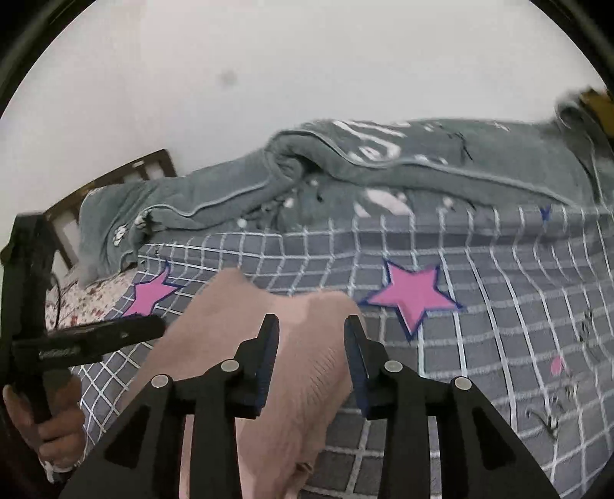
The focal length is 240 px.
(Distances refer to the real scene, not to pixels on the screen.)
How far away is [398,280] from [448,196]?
0.522 ft

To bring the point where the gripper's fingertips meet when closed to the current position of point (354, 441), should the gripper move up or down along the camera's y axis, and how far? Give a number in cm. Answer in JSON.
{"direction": "down", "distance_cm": 10.6}

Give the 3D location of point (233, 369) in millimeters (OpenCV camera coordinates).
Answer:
(-28, 38, 74)

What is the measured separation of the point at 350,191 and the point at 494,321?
283mm

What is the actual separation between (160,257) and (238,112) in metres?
0.623

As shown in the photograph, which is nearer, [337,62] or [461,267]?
[461,267]

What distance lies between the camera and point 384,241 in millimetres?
334

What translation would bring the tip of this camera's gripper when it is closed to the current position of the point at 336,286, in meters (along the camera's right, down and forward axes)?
(0.031, -0.004, 0.179)

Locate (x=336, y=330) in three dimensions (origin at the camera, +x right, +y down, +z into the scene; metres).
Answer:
(0.021, 0.059, 0.196)

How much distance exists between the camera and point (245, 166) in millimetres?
490

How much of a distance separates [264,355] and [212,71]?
1.040 meters

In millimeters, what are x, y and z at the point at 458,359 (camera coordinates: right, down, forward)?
(141, 94, 181)

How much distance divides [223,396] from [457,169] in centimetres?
39.1

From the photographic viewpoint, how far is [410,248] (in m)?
0.324

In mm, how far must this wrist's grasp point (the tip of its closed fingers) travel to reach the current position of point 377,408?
68

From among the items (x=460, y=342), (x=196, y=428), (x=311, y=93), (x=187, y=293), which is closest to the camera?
(x=196, y=428)

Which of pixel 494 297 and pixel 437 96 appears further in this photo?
pixel 437 96

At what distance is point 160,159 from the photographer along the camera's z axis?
0.928 m

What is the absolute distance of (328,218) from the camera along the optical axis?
1.225ft

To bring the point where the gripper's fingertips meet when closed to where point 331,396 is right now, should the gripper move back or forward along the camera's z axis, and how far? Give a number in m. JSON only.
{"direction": "forward", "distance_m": 0.032}

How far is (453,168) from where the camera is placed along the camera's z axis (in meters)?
0.299

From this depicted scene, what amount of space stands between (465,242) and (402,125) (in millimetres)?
302

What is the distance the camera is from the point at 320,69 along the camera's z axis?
0.558 metres

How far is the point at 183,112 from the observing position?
79.6 cm

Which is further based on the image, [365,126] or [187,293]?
[365,126]

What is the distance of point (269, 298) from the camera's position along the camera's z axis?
0.889ft

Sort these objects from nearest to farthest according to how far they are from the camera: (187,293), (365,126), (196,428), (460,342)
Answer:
(196,428)
(460,342)
(187,293)
(365,126)
